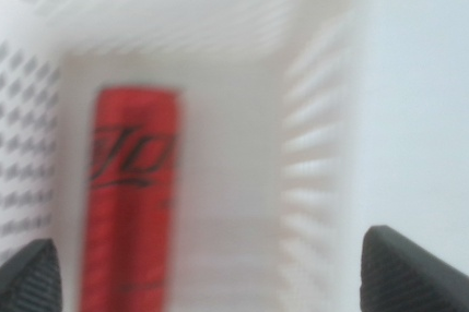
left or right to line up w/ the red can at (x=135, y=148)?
Left

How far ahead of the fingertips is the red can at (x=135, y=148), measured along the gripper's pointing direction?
Around 0.157 m

